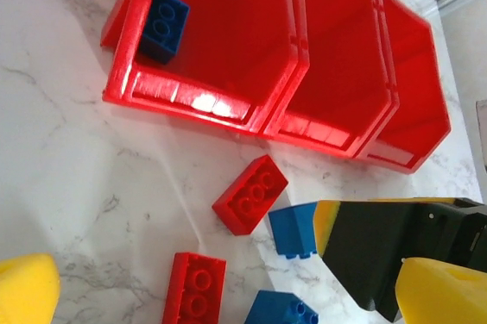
> Scanning the photo from top to bottom, do you reach the blue lego near x=280, y=318 after the blue brick near x=291, y=223?
Yes.
> If this picture were rotated 90 degrees clockwise, which of the blue lego near x=280, y=318 or the blue brick near x=291, y=223 would be further left?
The blue lego.
